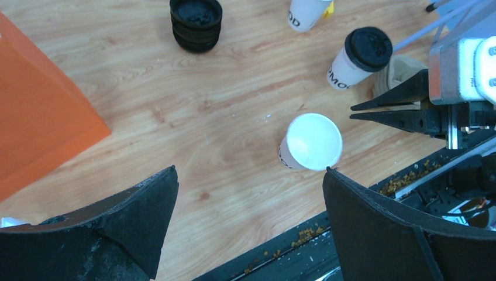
Question: Is the measured width of the black lid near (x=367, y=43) above 17 centimetres?
[A] Yes [B] No
Answer: [B]

Question: Camera directions only: what left/right, up/down and forward/back move takes the white cup near (x=298, y=14) to the black lid near (x=367, y=43)?
[A] left: 11.0 centimetres / up: 9.3 centimetres / back: 8.0 centimetres [B] right: 11.0 centimetres / down: 9.3 centimetres / back: 8.0 centimetres [C] left: 11.0 centimetres / down: 9.3 centimetres / back: 8.0 centimetres [D] right: 11.0 centimetres / up: 9.3 centimetres / back: 8.0 centimetres
Answer: [B]

